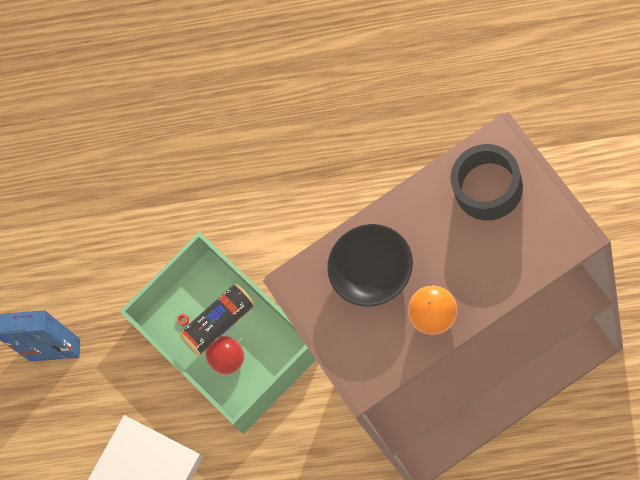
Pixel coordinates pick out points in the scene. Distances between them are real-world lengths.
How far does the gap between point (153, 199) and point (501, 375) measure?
65.01 inches

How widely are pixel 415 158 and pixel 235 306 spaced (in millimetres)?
1149

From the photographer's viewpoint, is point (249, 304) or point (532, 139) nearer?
point (249, 304)

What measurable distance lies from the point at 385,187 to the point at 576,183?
34.0cm

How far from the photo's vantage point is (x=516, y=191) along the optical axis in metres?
2.294

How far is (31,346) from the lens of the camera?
292.0 cm

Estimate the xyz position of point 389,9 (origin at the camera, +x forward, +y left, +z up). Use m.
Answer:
(4.050, -0.170, 0.563)

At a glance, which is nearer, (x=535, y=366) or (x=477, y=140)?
(x=477, y=140)

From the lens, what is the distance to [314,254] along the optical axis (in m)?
2.369

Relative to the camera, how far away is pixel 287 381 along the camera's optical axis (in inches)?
113.07

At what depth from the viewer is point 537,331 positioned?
8.361ft

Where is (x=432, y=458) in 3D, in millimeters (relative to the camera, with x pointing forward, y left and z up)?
(2796, -190, -368)

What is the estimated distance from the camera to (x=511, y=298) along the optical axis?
2.289 metres

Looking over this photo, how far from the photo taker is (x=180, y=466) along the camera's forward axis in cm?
286.5

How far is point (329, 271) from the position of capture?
91.32 inches

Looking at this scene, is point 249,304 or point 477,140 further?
point 249,304

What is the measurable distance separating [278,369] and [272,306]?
116 millimetres
